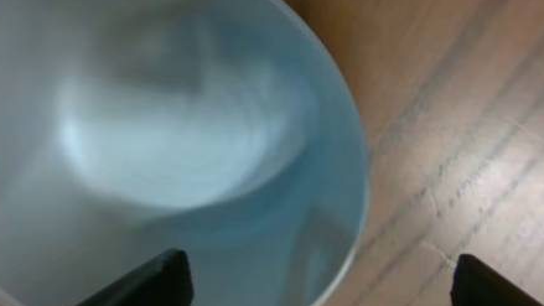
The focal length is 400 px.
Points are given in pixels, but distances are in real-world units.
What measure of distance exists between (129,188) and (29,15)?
0.067 meters

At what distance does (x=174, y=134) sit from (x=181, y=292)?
0.066 metres

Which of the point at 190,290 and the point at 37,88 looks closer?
the point at 190,290

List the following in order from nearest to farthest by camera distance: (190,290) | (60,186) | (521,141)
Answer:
(190,290) → (521,141) → (60,186)

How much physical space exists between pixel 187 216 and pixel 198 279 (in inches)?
1.00

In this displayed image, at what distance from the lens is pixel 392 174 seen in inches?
5.68

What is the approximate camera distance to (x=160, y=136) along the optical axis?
0.495 feet

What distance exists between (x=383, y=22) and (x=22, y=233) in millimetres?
134

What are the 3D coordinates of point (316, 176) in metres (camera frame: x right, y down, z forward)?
(0.016, 0.008, 0.145)

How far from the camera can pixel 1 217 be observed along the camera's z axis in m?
0.135

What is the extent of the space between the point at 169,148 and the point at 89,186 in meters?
0.037

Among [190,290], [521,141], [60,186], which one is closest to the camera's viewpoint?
[190,290]

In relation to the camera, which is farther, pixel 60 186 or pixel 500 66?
pixel 60 186

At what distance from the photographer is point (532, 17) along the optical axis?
0.388ft

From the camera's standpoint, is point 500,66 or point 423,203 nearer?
point 500,66

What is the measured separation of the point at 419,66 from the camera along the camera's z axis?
0.129 meters

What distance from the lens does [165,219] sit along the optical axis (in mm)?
163

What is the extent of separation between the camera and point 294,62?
0.439 ft

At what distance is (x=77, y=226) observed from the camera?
0.503ft

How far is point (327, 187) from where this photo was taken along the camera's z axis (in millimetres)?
142

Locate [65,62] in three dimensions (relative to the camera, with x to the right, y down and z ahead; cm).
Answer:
(-7.1, -3.1, 14.5)

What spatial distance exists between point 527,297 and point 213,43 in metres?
0.113

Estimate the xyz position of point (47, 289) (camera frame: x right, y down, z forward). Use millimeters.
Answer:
(-70, 43, 135)
